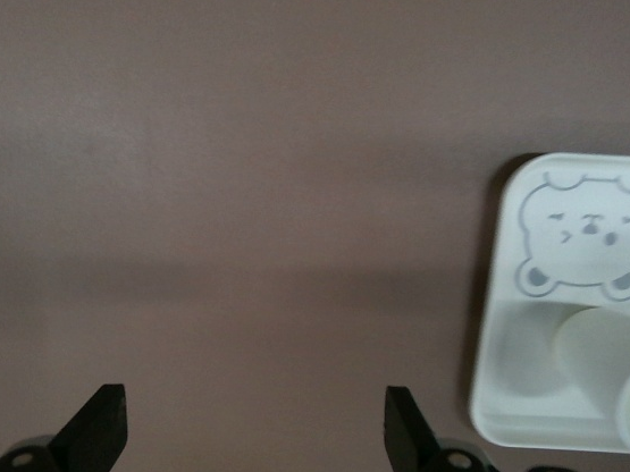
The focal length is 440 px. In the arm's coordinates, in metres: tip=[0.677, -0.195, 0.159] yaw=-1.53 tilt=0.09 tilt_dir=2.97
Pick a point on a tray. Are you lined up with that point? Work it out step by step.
Tray: at (512, 308)
Going straight down, the gripper lands at: (273, 288)
Offset right in the picture ≈ 0.176 m
Offset up in the picture ≈ -0.017 m
Picture right, in the arm's axes = (cos(yaw), sin(yaw)) = (cos(-1.53), sin(-1.53)) = (0.041, -0.999)
Picture up, in the arm's axes = (-sin(yaw), cos(yaw)) = (0.999, 0.041)
Move = offset right × picture right + offset up × picture up = 0.176 × (0.041, -0.999) + (-0.017) × (0.999, 0.041) = (-0.010, -0.177) m
New position = tip + move = (0.677, -0.195) + (-0.010, -0.177) = (0.667, -0.372) m
Length of the move = √((-0.010)² + (-0.177)²) = 0.177 m
Lined up (within 0.02 m)? 0.177 ≥ 0.02, so no
